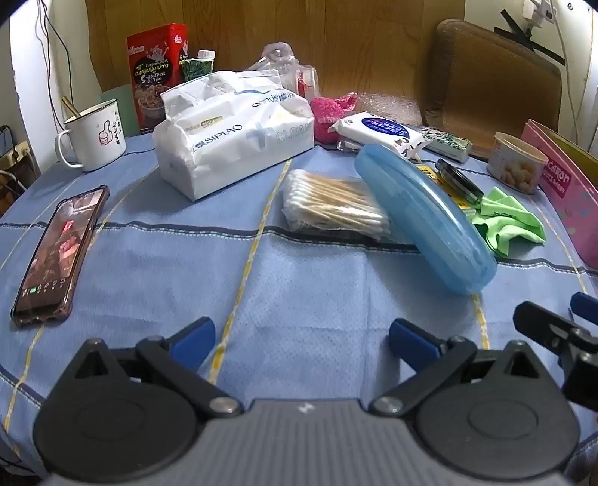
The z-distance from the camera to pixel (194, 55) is 41.6 centimetres.
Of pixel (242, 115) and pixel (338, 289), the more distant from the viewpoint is pixel (242, 115).
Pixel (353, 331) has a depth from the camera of 15.5 centimetres.
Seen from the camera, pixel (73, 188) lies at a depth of 27.8 centimetres.
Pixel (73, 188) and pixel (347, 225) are 36.9 centimetres apart.
